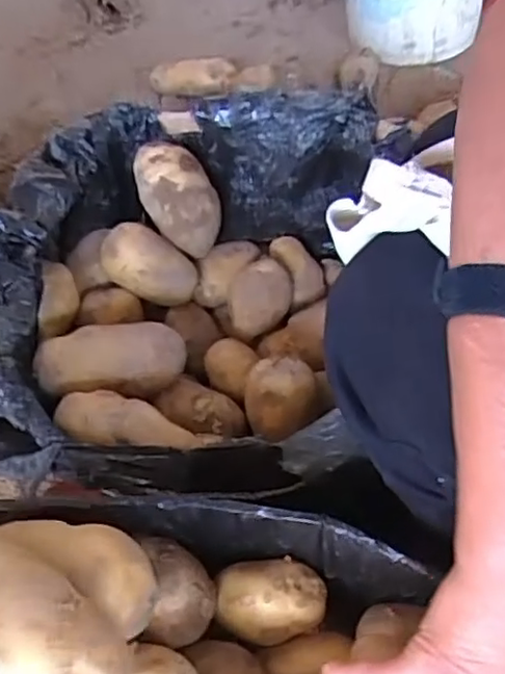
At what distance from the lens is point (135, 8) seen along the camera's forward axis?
1.707m

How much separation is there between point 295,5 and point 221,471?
57.09 inches

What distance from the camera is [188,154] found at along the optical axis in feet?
2.444

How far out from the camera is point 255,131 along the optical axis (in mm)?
720

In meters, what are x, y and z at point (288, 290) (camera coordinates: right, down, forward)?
(0.042, -0.050, 0.743)

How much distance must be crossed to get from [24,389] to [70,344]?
0.063m

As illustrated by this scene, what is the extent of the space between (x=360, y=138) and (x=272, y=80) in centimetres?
75.0

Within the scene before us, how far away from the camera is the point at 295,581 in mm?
454

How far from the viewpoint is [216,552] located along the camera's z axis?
1.577 feet

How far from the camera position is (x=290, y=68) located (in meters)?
1.441

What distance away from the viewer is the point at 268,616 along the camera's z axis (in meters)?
0.446

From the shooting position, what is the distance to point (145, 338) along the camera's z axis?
2.048 feet

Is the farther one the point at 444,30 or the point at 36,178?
the point at 444,30

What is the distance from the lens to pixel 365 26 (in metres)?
1.333

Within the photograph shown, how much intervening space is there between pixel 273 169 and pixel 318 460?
0.361 meters

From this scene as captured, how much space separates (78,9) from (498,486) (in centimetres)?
170.0

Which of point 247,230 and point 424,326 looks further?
point 247,230

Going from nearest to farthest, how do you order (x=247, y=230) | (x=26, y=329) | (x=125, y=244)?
(x=26, y=329) < (x=125, y=244) < (x=247, y=230)

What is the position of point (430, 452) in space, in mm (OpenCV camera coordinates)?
(101, 66, 361)

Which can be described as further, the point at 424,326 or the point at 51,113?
the point at 51,113

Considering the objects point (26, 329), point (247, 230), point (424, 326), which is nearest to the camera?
point (424, 326)

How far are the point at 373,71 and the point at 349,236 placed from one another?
1053mm

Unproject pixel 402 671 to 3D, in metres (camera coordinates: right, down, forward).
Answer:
(0.076, 0.168, 0.312)
